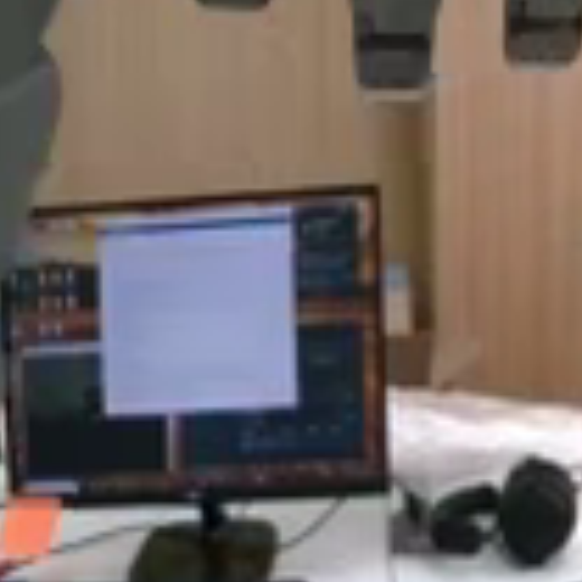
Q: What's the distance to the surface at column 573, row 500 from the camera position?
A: About 101.1 centimetres.
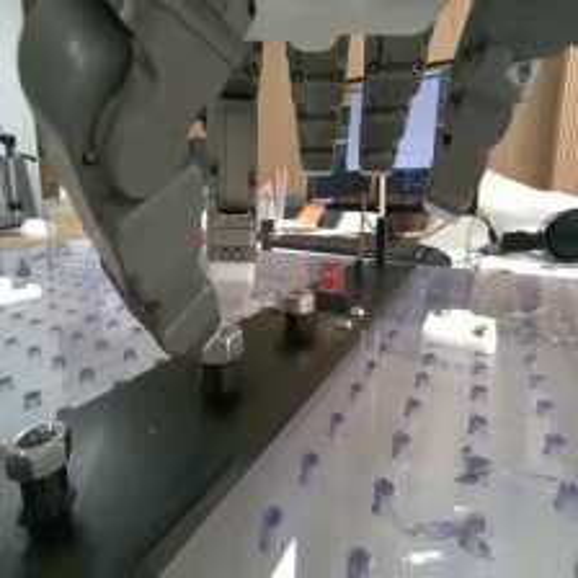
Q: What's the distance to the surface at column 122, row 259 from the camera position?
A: About 7.3 centimetres.
